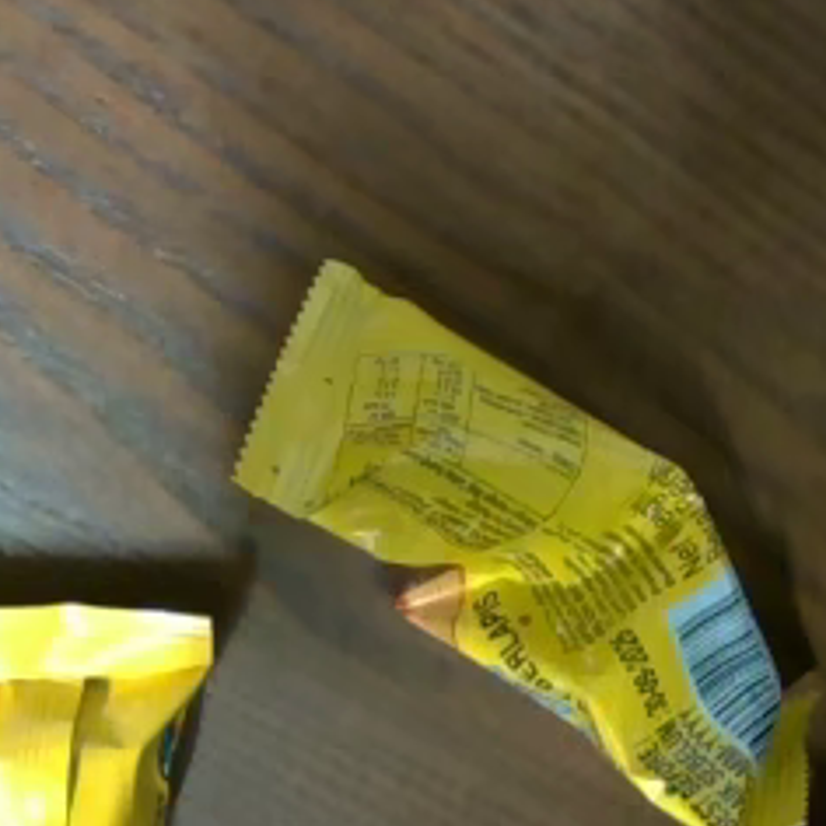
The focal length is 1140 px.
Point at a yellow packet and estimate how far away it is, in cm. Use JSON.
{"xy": [421, 449], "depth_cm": 16.0}
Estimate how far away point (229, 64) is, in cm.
18.7
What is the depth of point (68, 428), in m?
0.19
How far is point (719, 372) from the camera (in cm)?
20.0
